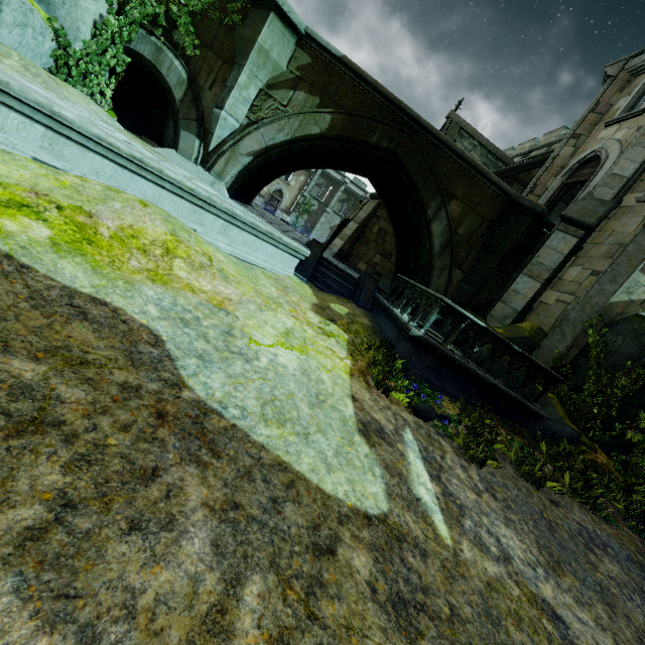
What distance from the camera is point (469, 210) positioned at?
1033 cm

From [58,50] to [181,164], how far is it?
331 centimetres

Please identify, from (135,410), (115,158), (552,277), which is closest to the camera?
(135,410)

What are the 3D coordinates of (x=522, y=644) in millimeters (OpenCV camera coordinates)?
(1780, 2865, 2869)

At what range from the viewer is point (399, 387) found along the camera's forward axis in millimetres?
6156

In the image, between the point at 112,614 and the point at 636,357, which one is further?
the point at 636,357

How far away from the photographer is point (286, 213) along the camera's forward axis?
40469 millimetres

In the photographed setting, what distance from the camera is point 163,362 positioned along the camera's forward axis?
317 cm

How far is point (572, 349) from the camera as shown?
9117 millimetres

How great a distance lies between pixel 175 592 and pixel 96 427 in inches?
46.8

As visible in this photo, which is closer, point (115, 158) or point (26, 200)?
point (26, 200)

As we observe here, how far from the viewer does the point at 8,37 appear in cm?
680

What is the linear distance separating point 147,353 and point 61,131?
4.10 m

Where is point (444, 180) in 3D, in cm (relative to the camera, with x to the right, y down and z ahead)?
(382, -441, 1005)

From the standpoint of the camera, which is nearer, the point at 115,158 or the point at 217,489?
the point at 217,489

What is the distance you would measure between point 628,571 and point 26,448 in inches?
312

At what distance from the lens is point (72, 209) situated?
4.15 meters

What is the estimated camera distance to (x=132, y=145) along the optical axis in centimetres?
636

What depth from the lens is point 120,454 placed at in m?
2.15

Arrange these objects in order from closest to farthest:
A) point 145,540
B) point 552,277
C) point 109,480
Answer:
point 145,540 → point 109,480 → point 552,277

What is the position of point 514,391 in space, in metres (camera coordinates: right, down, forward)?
(4.65, 1.67, 7.81)

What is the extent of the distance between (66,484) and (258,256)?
23.3 ft

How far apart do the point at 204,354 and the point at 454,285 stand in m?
9.50
